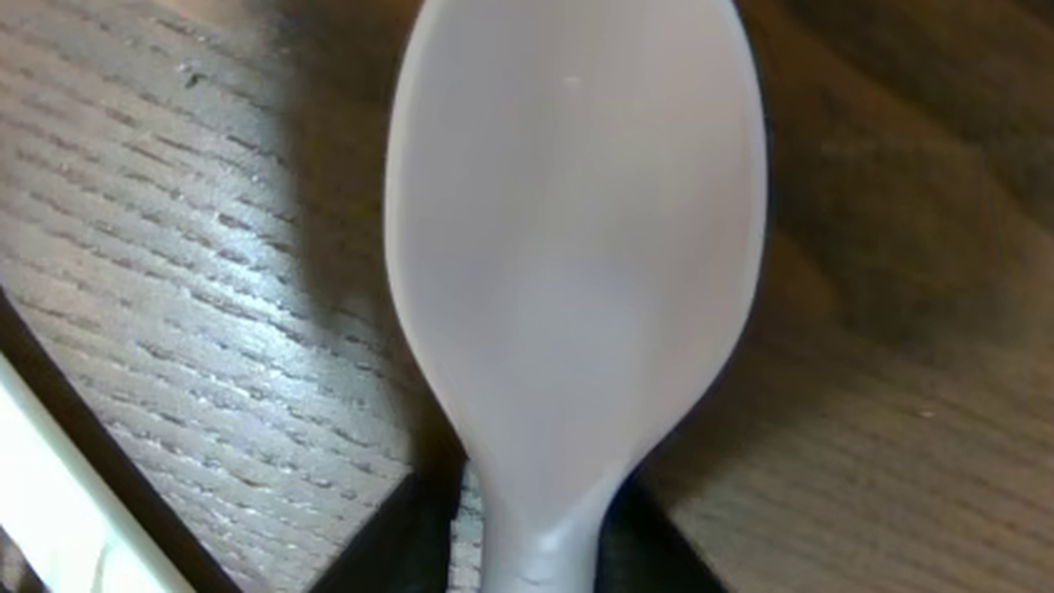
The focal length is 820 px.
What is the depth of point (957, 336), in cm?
8.3
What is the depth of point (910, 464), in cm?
9.1
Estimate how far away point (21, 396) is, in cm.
8.9
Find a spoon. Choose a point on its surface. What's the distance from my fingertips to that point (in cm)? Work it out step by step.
Where the fingertips would meet: at (498, 517), depth ≈ 9.5 cm
Spoon: at (577, 181), depth ≈ 7.3 cm
Forward = object depth - fingertip depth = 7.3 - 9.5 = -2.2 cm
Right of the fingertips ≈ 0.7 cm
Down from the fingertips ≈ -3.8 cm
Distance = sqrt(forward^2 + right^2 + down^2) = sqrt((-2.2)^2 + 0.7^2 + (-3.8)^2) = 4.4 cm
